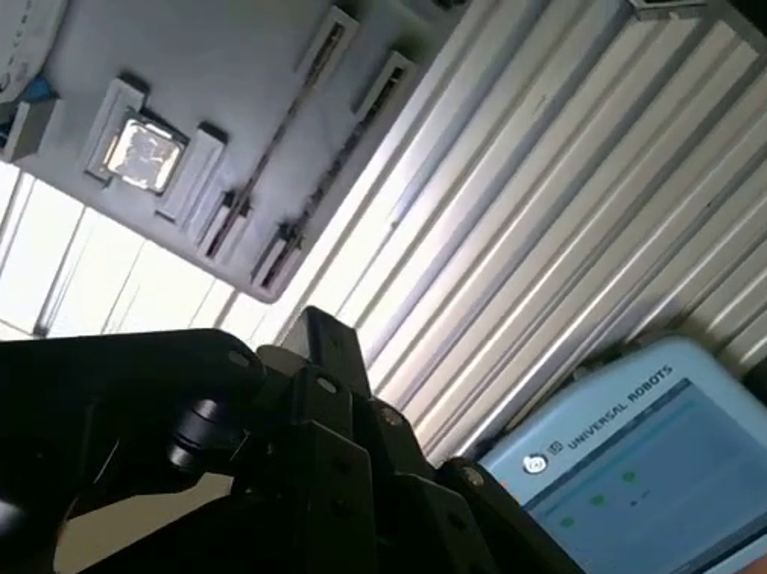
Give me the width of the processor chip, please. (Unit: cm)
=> 3
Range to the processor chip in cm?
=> 32
